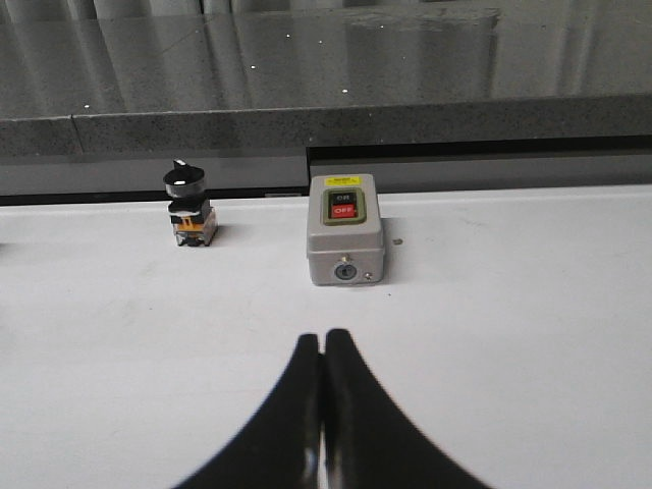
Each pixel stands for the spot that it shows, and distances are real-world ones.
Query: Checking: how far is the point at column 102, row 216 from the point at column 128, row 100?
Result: ~12.2 centimetres
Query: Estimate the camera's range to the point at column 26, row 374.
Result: ~33.5 centimetres
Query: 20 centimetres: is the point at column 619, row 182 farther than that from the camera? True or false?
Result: True
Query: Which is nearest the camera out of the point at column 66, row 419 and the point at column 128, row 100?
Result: The point at column 66, row 419
